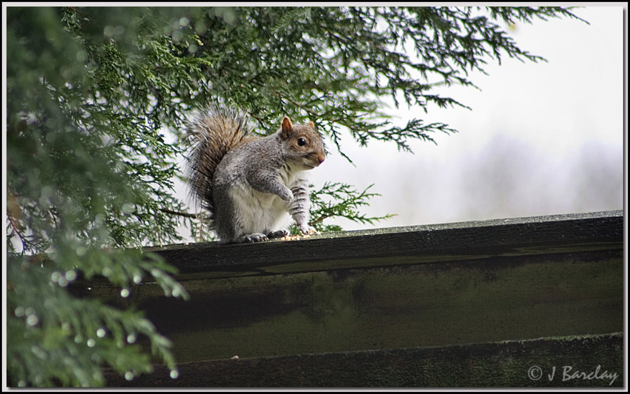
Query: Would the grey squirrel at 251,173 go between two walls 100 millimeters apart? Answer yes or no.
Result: no
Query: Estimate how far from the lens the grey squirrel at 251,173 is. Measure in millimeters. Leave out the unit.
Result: 1232
